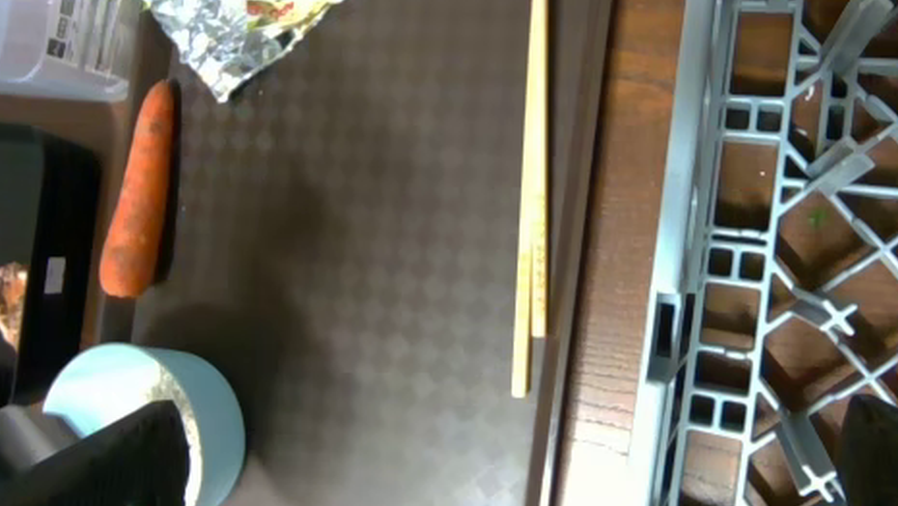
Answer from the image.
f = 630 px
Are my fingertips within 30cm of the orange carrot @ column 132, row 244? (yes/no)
no
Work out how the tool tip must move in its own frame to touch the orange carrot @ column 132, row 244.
23.3cm to the left / 9.5cm down / 25.9cm forward
